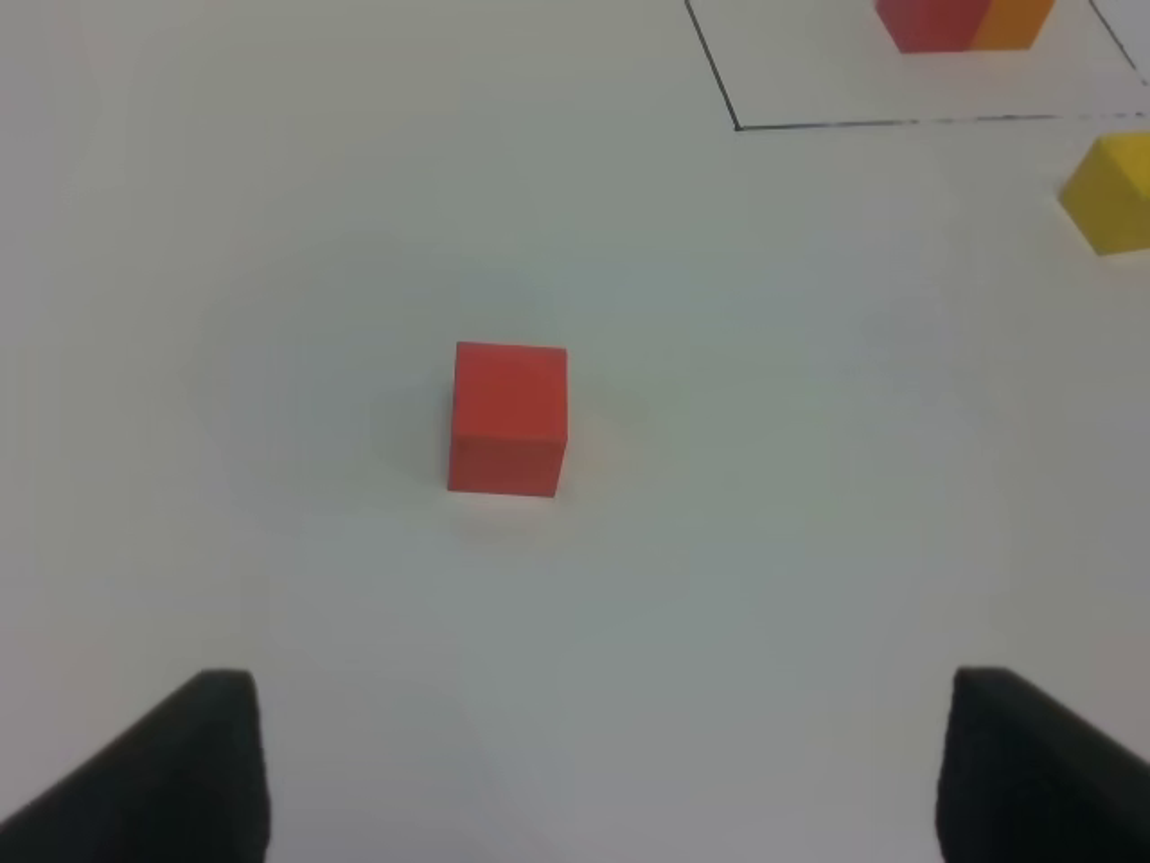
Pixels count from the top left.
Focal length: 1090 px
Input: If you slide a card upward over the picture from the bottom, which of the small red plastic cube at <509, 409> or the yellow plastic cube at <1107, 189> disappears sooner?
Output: the small red plastic cube
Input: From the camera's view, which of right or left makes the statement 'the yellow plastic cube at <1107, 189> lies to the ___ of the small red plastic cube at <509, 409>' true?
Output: right
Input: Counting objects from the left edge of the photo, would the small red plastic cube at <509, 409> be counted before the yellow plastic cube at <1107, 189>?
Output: yes
